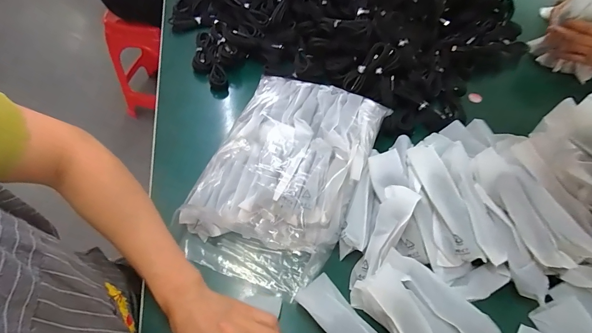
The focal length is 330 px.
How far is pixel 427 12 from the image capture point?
2.218 feet

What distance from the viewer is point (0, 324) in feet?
0.634

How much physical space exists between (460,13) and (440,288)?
600 mm

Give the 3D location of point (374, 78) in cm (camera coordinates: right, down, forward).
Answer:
(14.0, -15.8, 59.3)

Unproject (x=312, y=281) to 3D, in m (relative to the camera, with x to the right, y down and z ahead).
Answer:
(0.020, 0.137, 0.392)

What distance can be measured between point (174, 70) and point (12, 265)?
501 mm

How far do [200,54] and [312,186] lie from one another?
0.386 m

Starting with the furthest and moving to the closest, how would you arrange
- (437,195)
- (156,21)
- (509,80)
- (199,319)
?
(156,21) > (509,80) > (437,195) > (199,319)

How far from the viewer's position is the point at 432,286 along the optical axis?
1.281ft

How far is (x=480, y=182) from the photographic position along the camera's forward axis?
1.387 ft

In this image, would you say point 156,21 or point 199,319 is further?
point 156,21

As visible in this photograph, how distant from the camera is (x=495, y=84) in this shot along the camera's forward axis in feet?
2.603

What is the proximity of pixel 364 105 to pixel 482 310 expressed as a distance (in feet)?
1.020

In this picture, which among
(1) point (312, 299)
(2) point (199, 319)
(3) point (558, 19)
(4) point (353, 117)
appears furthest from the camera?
(3) point (558, 19)

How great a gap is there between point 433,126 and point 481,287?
0.273 metres

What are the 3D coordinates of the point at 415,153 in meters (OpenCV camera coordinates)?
(0.161, -0.017, 0.445)

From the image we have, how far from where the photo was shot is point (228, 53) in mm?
623

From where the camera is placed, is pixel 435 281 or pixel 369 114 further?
pixel 369 114

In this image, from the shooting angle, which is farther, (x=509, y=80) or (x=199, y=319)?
(x=509, y=80)

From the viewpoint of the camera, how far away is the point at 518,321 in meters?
0.384

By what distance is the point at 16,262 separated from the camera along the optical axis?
0.214m

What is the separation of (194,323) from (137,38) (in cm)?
127.5

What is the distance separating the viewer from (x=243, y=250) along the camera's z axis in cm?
43.1
